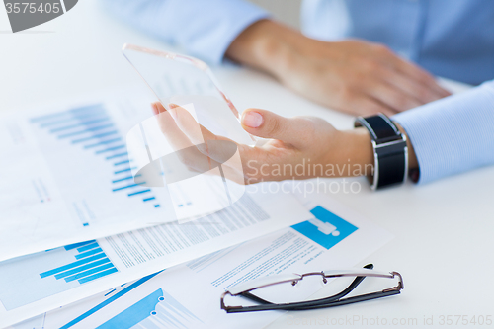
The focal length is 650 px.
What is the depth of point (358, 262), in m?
0.48
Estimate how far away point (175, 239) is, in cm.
49.8
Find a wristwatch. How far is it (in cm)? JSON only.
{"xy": [385, 150], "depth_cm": 56.0}
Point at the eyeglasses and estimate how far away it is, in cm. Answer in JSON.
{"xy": [308, 278], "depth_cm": 46.5}
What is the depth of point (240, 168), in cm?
50.5
